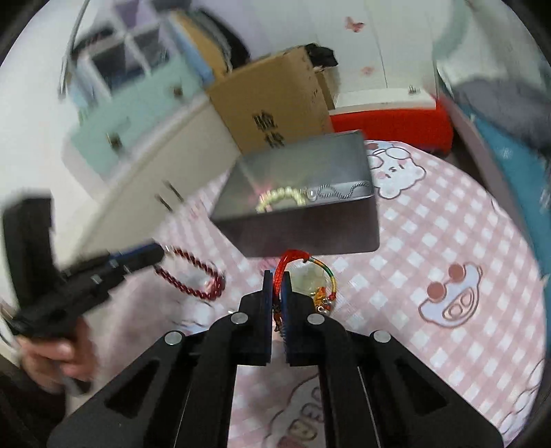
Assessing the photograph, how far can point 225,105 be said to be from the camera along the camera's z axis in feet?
2.83

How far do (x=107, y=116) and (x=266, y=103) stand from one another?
0.67 meters

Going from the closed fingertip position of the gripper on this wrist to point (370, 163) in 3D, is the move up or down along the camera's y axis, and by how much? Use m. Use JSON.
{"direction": "up", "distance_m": 0.082}

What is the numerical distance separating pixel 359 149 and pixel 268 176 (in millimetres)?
110

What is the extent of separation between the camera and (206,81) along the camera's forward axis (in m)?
0.89

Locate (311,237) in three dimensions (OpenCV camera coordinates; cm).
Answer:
(3.0, 1.1, 17.3)

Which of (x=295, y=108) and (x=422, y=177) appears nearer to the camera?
(x=422, y=177)

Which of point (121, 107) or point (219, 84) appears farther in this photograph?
point (219, 84)

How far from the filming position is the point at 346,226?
153 mm

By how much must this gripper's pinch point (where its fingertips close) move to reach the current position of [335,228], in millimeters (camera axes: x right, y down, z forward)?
(45, -33, 29)

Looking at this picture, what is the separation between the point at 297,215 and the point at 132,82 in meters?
0.98

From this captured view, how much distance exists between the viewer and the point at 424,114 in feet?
2.74

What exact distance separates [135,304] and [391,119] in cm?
131.4

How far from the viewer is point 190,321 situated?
0.20 metres

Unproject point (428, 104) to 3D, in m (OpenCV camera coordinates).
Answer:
(0.850, -0.664, 0.810)

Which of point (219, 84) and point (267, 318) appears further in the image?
point (219, 84)

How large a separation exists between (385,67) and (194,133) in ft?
4.07

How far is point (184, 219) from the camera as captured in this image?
33.0 centimetres

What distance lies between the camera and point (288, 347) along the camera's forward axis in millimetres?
68

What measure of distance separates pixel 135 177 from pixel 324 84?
103.6cm

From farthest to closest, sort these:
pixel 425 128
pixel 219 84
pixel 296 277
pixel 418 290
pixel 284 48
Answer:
pixel 284 48, pixel 425 128, pixel 219 84, pixel 296 277, pixel 418 290

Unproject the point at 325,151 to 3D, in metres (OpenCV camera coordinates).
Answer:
(0.052, -0.075, 0.206)

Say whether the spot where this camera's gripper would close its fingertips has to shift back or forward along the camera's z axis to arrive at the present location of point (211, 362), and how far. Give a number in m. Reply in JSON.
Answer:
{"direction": "back", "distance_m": 0.075}

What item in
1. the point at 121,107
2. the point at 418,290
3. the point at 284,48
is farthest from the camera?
the point at 284,48

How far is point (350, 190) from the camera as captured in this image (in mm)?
221

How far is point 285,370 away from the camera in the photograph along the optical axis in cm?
13.6

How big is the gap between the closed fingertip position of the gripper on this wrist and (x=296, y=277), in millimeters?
54
